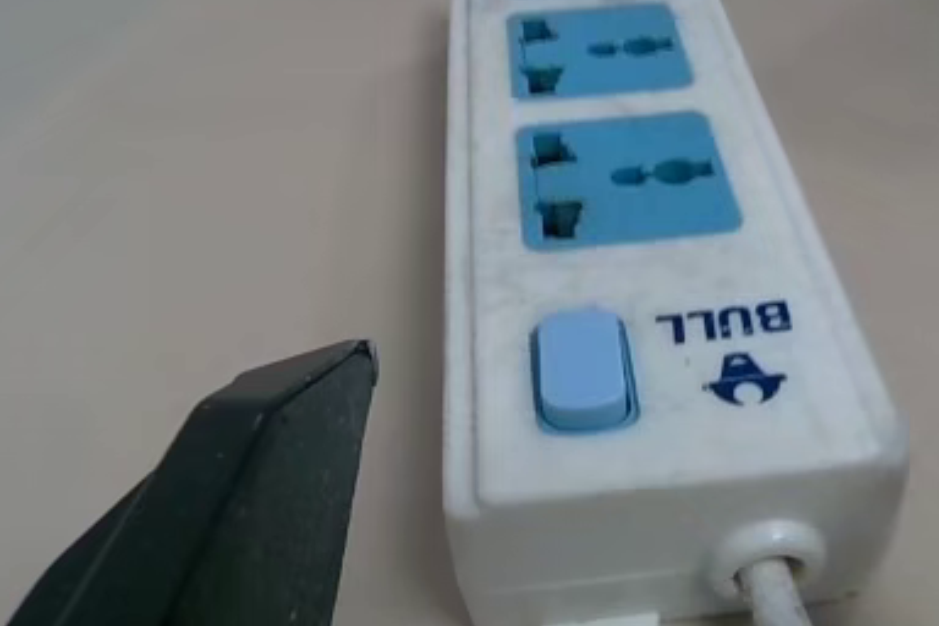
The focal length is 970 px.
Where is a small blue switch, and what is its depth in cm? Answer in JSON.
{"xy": [583, 377], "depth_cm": 11.9}
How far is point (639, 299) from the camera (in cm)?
13.3
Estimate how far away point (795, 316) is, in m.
0.129
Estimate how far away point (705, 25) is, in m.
0.185
